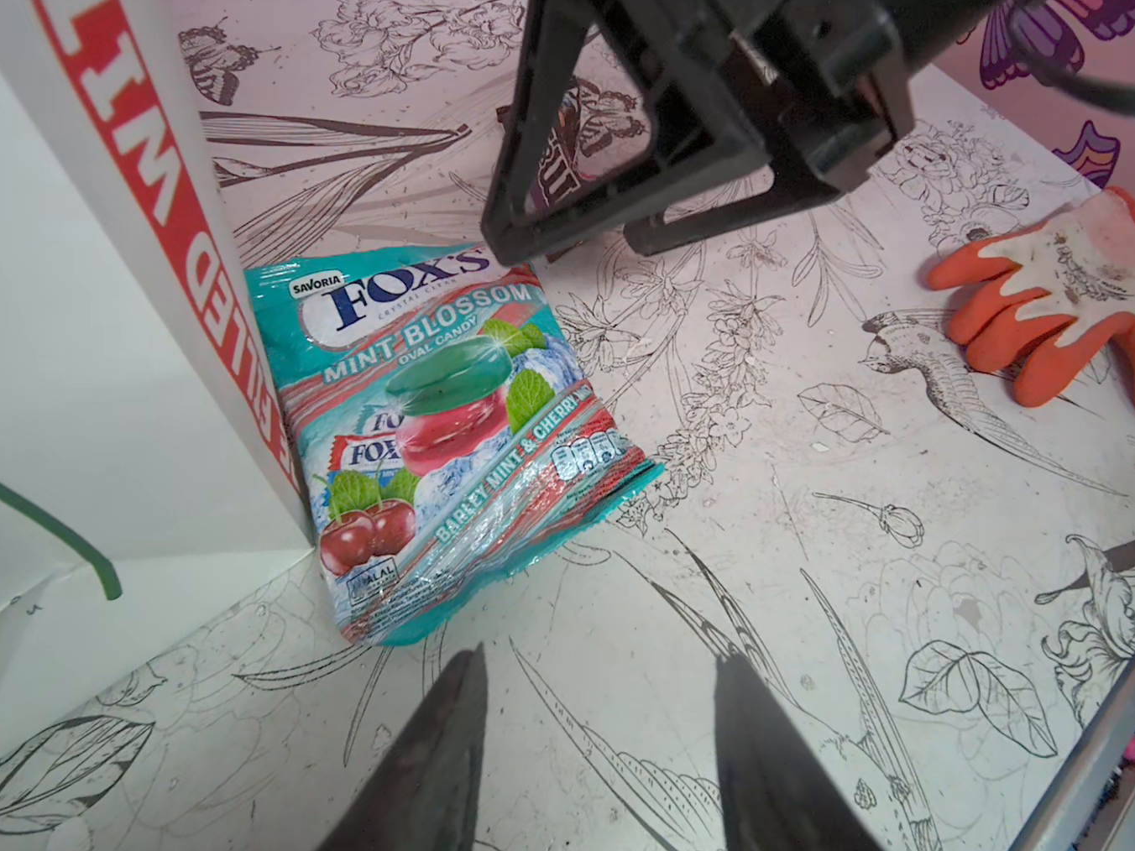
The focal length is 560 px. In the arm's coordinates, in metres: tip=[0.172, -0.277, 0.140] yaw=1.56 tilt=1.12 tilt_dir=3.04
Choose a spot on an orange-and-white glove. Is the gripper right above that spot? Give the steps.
Orange-and-white glove: pixel (1064, 300)
Where the gripper would land: (530, 751)
Offset right in the picture ≈ 0.316 m
Offset up in the picture ≈ 0.225 m
Picture right, in the arm's axes = (cos(yaw), sin(yaw)) = (cos(1.56), sin(1.56)) = (0.011, 1.000)
Picture up, in the arm's axes = (-sin(yaw), cos(yaw)) = (-1.000, 0.011)
Move = offset right * picture right + offset up * picture up = 0.316 * (0.011, 1.000) + 0.225 * (-1.000, 0.011) = (-0.222, 0.318) m
Target = tip + move = (0.172, -0.277) + (-0.222, 0.318) = (-0.050, 0.041) m
Length of the move = sqrt((-0.222)^2 + 0.318^2) = 0.388 m
Lined up (within 0.02 m)? 0.388 >= 0.02, so no
